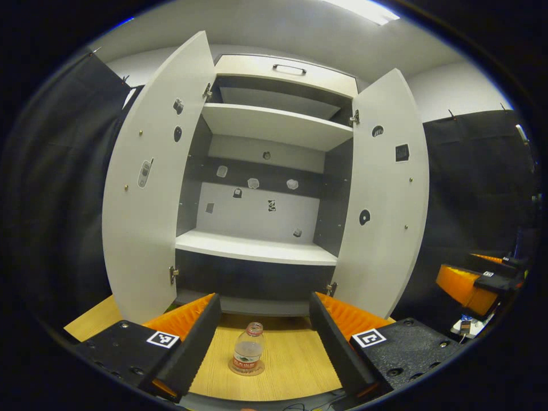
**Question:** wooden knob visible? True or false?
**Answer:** false

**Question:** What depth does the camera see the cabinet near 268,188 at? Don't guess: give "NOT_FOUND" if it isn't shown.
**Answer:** 75.3 centimeters

